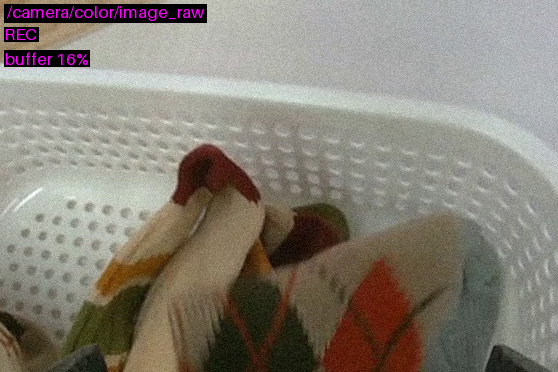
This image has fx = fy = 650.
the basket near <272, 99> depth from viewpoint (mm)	275
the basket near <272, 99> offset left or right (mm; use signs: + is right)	-10
